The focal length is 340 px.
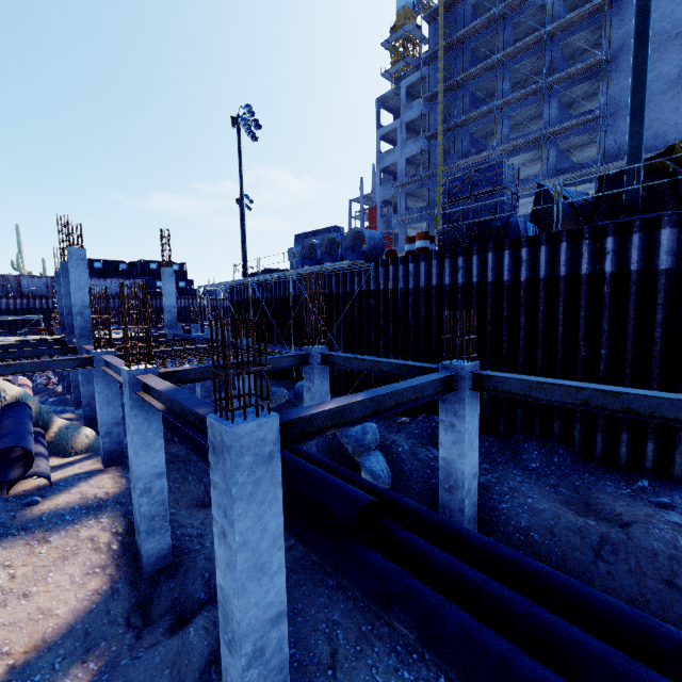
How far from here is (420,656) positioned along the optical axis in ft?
19.6

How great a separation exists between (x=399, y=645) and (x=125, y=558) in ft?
21.1

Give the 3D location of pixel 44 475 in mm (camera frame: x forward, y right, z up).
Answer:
(9867, -8588, -3901)

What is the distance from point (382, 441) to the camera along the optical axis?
1180cm

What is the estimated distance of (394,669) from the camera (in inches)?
225

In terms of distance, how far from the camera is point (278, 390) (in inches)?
623

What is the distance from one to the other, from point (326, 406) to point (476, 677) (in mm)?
3538

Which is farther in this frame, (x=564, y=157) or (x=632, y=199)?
(x=564, y=157)

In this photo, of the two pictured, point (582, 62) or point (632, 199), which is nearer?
point (632, 199)

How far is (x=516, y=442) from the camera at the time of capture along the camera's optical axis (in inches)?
405

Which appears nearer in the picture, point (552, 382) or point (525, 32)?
point (552, 382)

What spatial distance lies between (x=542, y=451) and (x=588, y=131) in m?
30.6

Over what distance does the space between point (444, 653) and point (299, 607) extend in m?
3.49

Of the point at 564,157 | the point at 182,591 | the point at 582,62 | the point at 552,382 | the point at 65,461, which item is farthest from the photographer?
the point at 564,157

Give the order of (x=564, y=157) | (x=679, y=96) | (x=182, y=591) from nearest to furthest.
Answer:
(x=182, y=591), (x=679, y=96), (x=564, y=157)

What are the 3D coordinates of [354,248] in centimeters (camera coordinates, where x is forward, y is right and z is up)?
(1684, 66, 455)

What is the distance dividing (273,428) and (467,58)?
4456 cm

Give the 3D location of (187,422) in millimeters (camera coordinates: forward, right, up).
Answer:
(5293, -2390, -1265)

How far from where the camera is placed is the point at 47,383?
27.5m

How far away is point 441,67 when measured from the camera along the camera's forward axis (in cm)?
3403

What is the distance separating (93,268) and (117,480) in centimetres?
4511

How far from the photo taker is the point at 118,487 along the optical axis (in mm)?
10086

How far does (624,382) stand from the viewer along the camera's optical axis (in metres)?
8.54
